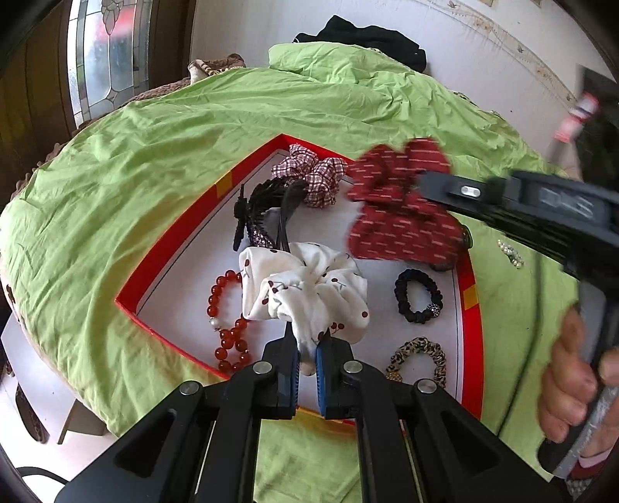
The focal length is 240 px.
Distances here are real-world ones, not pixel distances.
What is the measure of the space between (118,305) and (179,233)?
0.242ft

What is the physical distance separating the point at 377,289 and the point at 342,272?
7.9 cm

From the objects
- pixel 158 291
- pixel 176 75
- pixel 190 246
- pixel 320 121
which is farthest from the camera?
pixel 176 75

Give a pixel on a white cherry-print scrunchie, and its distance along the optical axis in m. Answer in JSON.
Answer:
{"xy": [305, 293], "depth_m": 0.104}

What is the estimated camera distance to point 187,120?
0.267 metres

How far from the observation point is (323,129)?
0.373 meters

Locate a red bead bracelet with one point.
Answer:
[226,309]

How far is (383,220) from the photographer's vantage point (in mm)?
139

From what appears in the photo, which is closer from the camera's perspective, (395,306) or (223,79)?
(395,306)

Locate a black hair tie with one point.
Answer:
(417, 296)

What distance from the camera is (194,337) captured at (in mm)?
134

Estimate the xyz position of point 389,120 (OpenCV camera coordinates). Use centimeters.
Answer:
(20.1, -34.0, 48.9)

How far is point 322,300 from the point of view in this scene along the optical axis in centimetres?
10.8

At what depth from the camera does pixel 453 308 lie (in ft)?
0.669

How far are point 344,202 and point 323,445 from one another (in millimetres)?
227

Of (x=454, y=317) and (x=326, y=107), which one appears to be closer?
(x=454, y=317)

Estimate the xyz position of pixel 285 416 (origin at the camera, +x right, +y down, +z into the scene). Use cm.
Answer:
(-0.7, 5.2, 6.5)

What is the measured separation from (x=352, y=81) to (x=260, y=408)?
2.165ft

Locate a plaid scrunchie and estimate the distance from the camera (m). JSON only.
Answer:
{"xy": [309, 174], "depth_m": 0.223}

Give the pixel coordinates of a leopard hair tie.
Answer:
[420,360]

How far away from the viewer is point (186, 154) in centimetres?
23.8

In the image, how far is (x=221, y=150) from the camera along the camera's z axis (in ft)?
0.859

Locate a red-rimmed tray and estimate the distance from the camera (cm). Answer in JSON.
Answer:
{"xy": [178, 231], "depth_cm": 15.8}
